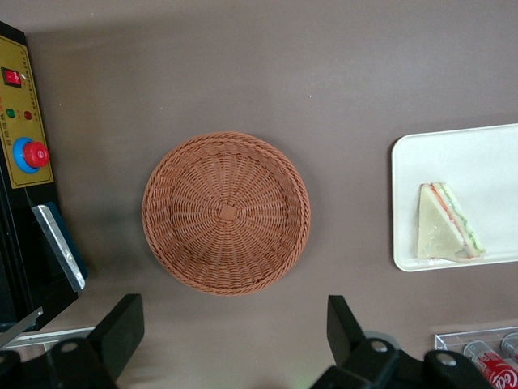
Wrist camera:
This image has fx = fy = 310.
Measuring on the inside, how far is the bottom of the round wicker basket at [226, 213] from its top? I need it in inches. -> 2
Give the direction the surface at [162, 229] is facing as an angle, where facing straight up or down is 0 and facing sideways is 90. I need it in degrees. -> 58
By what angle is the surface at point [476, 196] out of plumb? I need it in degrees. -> 90
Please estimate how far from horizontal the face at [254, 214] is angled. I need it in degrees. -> 1
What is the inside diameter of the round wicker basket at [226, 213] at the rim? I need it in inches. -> 11
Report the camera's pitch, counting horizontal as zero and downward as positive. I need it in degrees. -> 79
